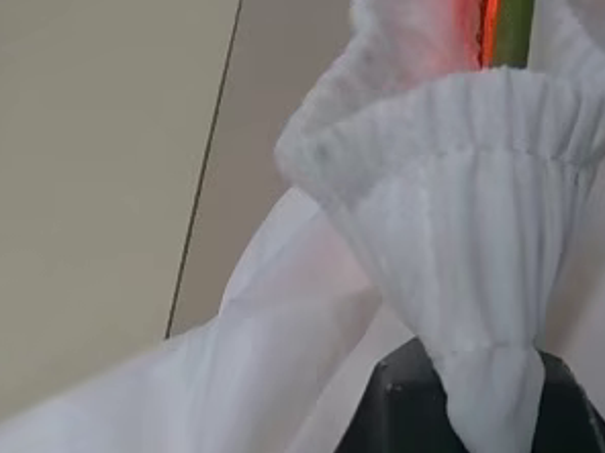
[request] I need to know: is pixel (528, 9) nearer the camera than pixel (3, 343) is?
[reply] yes
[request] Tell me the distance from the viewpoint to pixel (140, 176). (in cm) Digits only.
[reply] 37.1
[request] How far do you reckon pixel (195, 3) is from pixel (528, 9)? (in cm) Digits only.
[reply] 35.0
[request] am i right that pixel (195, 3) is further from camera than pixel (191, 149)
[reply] yes
